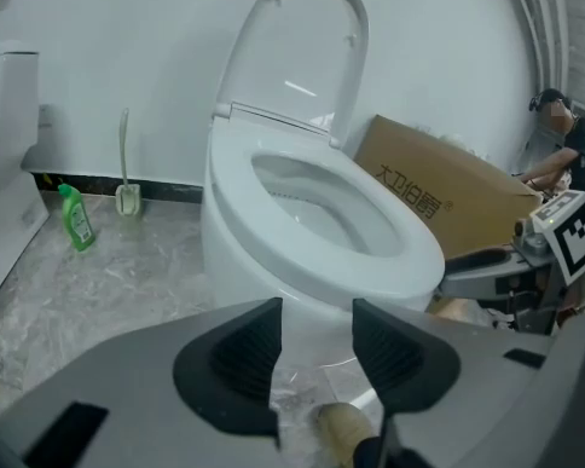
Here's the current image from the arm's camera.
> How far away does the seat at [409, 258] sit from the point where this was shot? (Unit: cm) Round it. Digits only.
15
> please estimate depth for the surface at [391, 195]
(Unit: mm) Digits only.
330
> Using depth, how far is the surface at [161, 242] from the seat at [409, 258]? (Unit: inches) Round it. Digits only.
29
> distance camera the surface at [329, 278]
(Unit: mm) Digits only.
112
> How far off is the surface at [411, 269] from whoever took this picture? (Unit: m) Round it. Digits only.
0.14
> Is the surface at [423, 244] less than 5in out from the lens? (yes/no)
no
